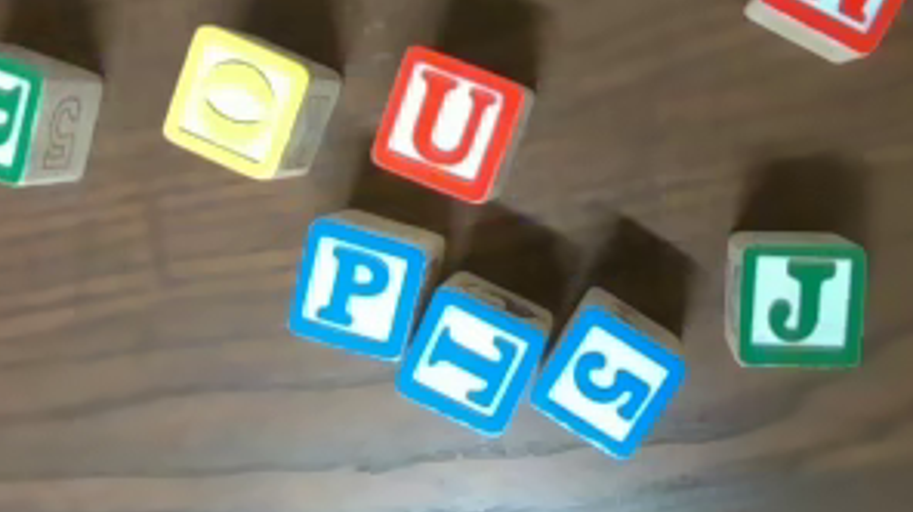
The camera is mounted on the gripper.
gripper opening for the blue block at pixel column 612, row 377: 3.0 cm.
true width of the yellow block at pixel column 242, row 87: 3.1 cm.
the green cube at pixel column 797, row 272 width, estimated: 3.3 cm.
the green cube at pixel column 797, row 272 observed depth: 24.2 cm.
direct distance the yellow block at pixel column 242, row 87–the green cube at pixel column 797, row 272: 14.1 cm.
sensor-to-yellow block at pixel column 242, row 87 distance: 24.2 cm.
